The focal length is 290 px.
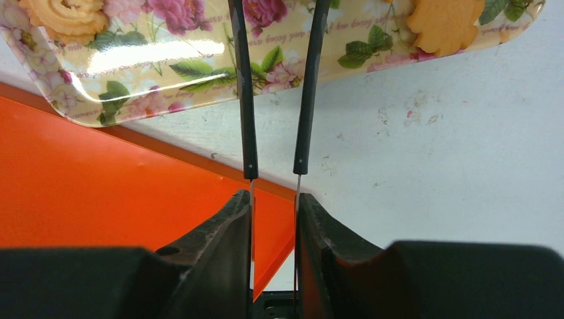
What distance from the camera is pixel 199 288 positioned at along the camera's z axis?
5.0 centimetres

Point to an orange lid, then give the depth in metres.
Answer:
(100, 193), 0.229 metres

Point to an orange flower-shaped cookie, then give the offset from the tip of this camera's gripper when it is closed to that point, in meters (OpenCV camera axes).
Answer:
(444, 23), offset (0.096, -0.095, 0.013)

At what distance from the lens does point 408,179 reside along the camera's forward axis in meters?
0.247

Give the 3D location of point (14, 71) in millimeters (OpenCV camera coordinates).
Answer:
(-165, -54, 177)

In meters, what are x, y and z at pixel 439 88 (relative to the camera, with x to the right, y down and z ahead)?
(0.113, -0.051, 0.204)

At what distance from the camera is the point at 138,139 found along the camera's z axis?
0.199 metres

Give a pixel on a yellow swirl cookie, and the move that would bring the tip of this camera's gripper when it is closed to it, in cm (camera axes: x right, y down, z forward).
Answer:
(66, 16), offset (-11.3, -9.6, 0.6)

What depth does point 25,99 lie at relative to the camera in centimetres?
17.7

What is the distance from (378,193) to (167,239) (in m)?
0.193

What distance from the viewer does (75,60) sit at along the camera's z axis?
0.174m

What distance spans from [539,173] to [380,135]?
161 mm

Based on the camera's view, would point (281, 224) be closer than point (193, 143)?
No

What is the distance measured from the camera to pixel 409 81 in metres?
0.199

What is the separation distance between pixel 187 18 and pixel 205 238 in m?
0.136

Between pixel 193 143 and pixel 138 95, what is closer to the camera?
pixel 138 95

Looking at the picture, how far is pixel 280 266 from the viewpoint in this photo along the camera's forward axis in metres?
0.299

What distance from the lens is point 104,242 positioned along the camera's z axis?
259mm

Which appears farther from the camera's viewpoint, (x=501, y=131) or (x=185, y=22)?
(x=501, y=131)

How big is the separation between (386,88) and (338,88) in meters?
0.034
